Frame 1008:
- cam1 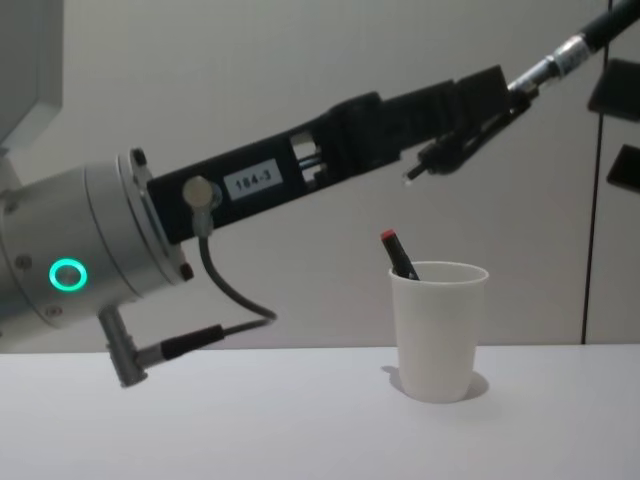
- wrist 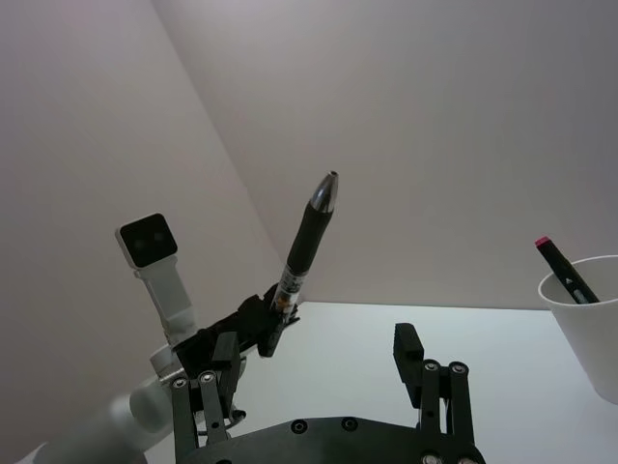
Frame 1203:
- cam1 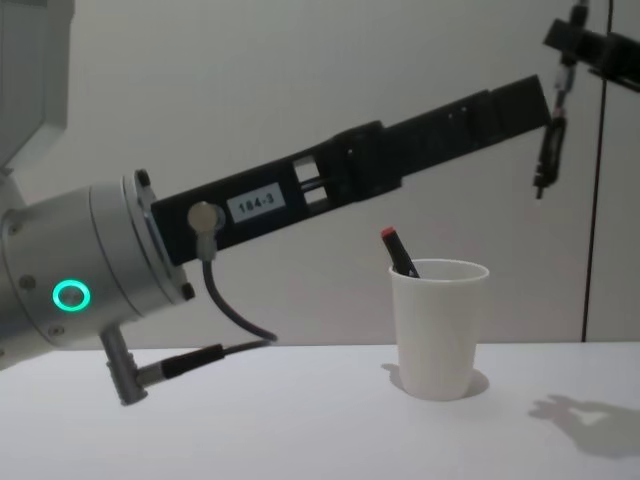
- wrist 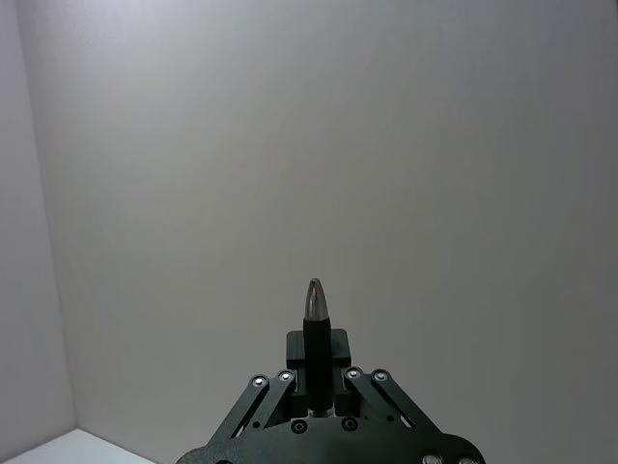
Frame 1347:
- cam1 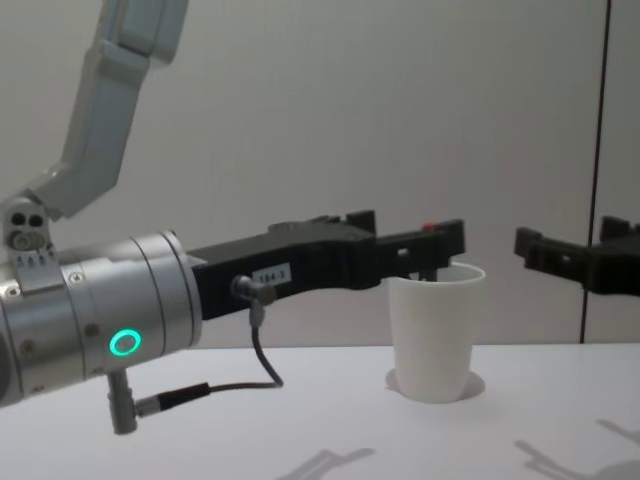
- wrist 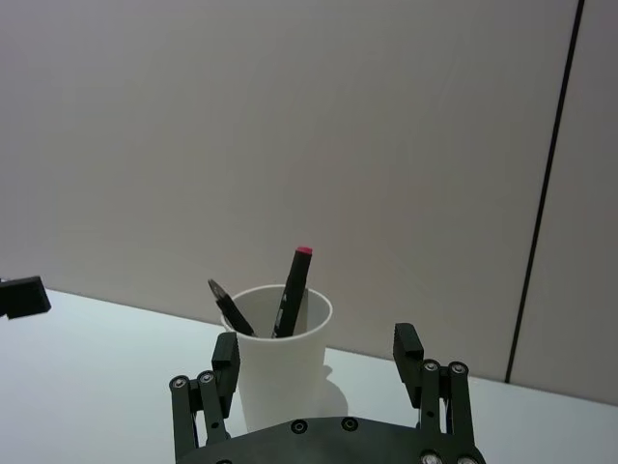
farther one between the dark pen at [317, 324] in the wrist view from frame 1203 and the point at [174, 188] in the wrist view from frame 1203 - the point at [174, 188] in the wrist view from frame 1203
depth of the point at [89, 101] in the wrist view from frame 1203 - 0.633 m
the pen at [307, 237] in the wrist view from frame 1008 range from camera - 0.155 m
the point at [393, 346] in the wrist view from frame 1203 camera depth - 0.357 m
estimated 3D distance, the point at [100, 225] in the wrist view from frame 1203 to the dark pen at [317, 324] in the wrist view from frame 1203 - 0.629 m
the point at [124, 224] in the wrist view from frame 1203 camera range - 0.616 m
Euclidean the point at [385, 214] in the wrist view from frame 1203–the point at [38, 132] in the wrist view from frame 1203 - 0.771 m
